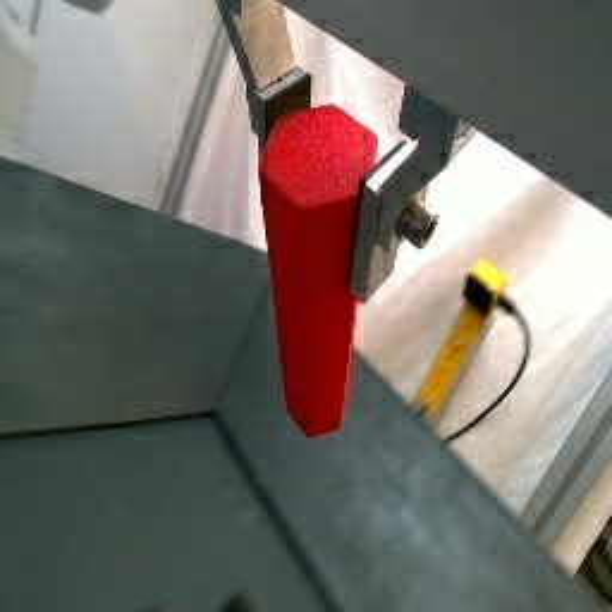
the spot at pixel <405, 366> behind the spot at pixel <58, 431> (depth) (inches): 9.0
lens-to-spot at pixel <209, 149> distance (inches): 39.6
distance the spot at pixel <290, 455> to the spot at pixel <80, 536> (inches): 9.8
